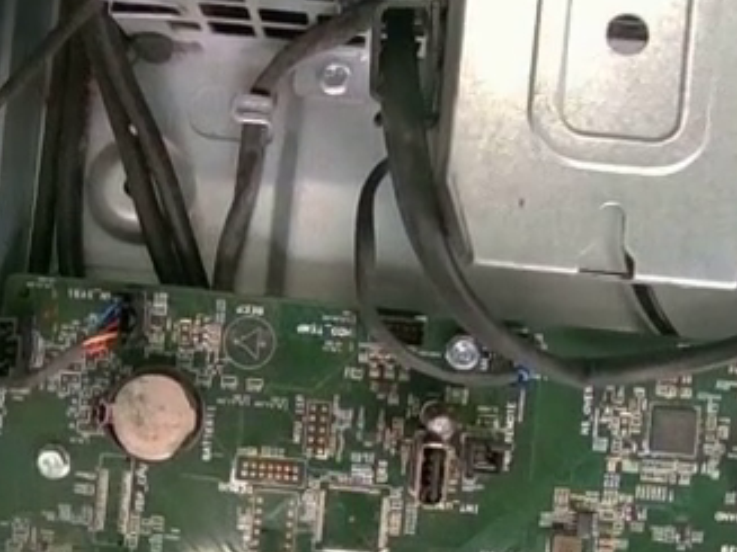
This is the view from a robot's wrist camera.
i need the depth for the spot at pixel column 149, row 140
22 cm
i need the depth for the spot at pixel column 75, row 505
21 cm
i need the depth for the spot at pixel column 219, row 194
23 cm
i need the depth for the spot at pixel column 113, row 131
22 cm
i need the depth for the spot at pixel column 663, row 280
13 cm
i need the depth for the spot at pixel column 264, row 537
21 cm
